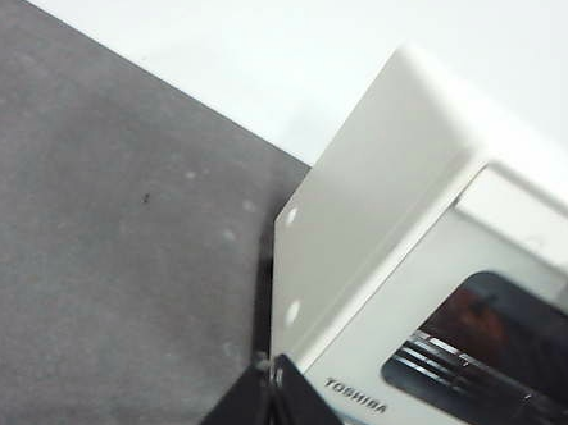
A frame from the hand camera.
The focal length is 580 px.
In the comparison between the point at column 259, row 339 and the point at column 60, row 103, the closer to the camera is the point at column 259, row 339.
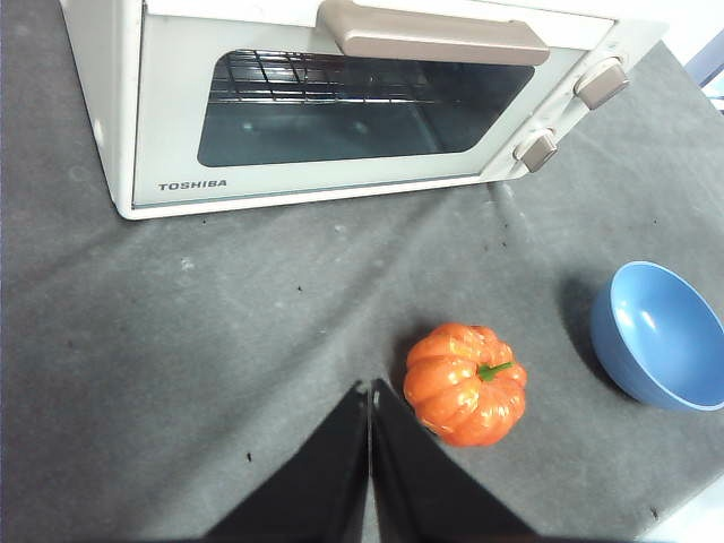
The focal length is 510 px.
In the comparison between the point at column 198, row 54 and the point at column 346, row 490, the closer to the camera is the point at column 346, row 490.
